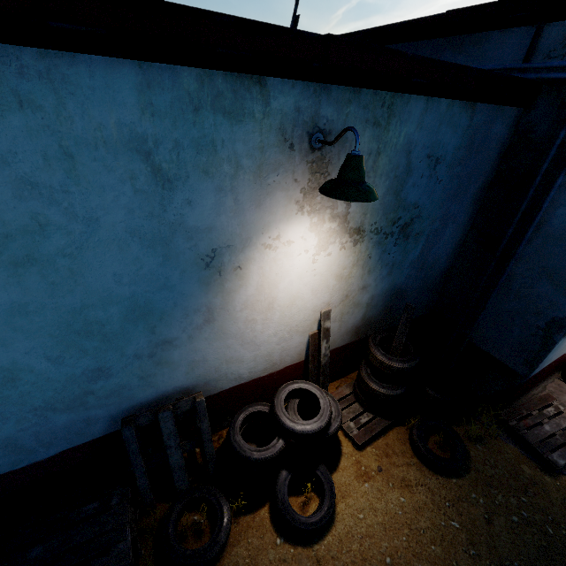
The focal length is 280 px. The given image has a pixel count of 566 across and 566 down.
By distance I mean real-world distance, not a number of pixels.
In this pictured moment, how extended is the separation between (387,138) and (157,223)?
2.24 meters

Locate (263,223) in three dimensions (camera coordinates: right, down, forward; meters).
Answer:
(-0.18, -0.54, 2.54)

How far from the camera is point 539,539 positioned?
122 inches

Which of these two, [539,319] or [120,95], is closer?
[120,95]

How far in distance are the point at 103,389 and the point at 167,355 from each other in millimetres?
621

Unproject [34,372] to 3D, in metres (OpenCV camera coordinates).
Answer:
(-1.97, 0.71, 2.25)

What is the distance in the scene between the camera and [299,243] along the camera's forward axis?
2859 mm

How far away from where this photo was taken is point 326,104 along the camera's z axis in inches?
89.1

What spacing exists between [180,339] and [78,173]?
1.61m

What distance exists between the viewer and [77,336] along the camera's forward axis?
2260 mm

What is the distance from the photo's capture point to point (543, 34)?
319 cm

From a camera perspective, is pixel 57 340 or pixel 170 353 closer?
pixel 57 340

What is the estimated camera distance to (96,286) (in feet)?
7.00

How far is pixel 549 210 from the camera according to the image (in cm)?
345

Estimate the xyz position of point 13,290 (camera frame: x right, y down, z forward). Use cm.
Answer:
(-180, 5, 189)

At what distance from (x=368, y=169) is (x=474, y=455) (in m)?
4.02

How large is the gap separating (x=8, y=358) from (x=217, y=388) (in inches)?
76.2

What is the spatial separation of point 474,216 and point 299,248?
119 inches

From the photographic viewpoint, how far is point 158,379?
9.50 ft

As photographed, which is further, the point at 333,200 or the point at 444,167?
the point at 444,167

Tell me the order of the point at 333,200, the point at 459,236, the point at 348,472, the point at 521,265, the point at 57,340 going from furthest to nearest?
the point at 459,236 > the point at 521,265 > the point at 348,472 > the point at 333,200 > the point at 57,340

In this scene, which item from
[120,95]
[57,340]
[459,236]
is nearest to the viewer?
[120,95]

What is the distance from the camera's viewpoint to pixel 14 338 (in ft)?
6.72
